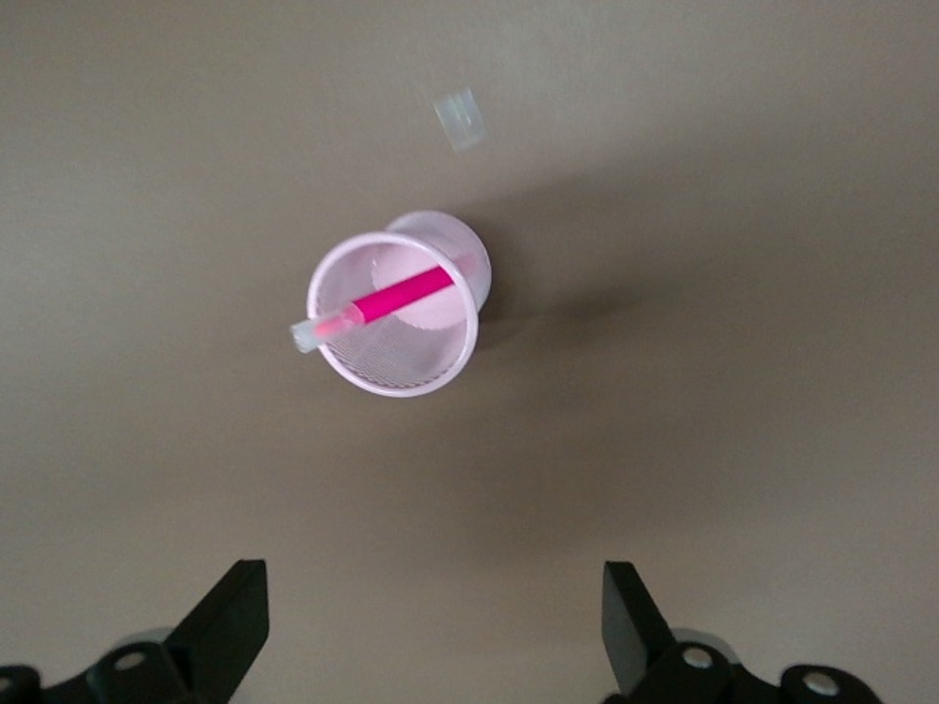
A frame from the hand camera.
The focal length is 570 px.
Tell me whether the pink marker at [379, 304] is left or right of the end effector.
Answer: Left
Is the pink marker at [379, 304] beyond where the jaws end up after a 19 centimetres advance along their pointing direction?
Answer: No
